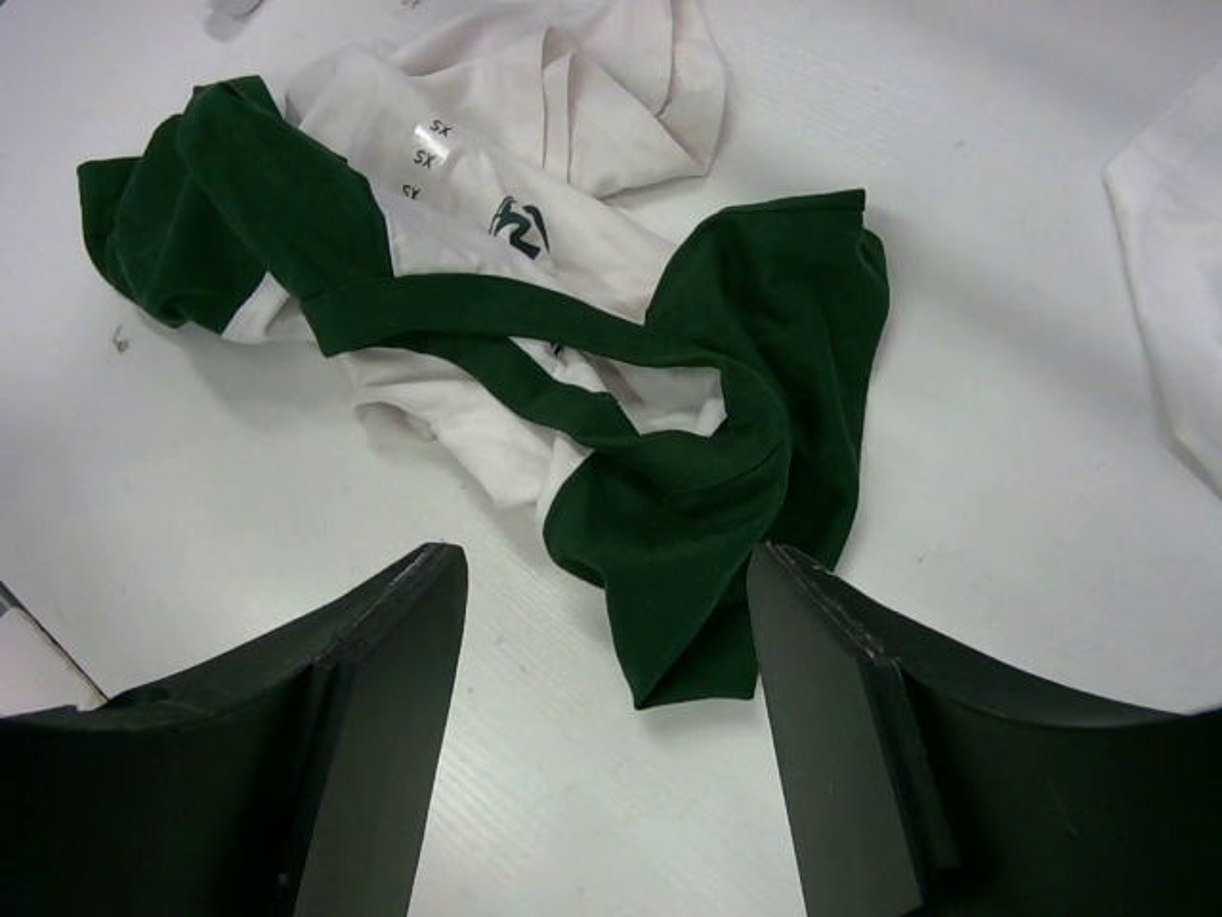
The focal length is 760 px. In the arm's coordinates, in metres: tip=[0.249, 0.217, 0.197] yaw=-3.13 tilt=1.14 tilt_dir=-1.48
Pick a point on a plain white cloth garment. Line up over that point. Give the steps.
Plain white cloth garment: at (1165, 182)
Going straight down, the gripper lands at: (673, 614)
Gap right in the picture ≈ 0.233 m
Gap up in the picture ≈ 0.200 m
Picture right, in the arm's axes = (cos(yaw), sin(yaw)) = (cos(-3.13), sin(-3.13)) = (-1.000, -0.012)
Picture up, in the arm's axes = (-sin(yaw), cos(yaw)) = (0.012, -1.000)
Move = gap right × picture right + gap up × picture up = 0.233 × (-1.000, -0.012) + 0.200 × (0.012, -1.000) = (-0.231, -0.203) m
Target = tip + move = (0.249, 0.217) + (-0.231, -0.203) = (0.018, 0.014) m
Distance to move = √((-0.231)² + (-0.203)²) = 0.308 m
Lined up already (within 0.02 m)? 0.308 ≥ 0.02, so no
